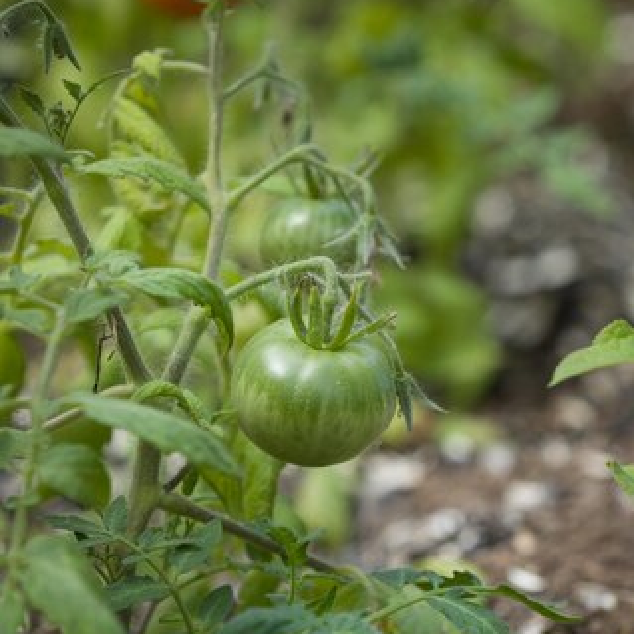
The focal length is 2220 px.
<question>If you measured straight from the tomato calyx at (x=330, y=317) to the serrated leaf at (x=158, y=430) with a ruler, what would you get? Round it.</question>
<answer>10 cm</answer>
<question>depth from camera for the small green leaf at (x=80, y=611)
Round it.</question>
<answer>66 cm</answer>
<question>Can you estimate how far the unripe tomato at (x=313, y=396) is from the small green leaf at (x=80, y=611)? Round it.</question>
<answer>13 cm</answer>
<question>For the log: distance between the spot at pixel (x=338, y=424) and the spot at pixel (x=332, y=398)? Round it.</question>
<answer>1 cm</answer>
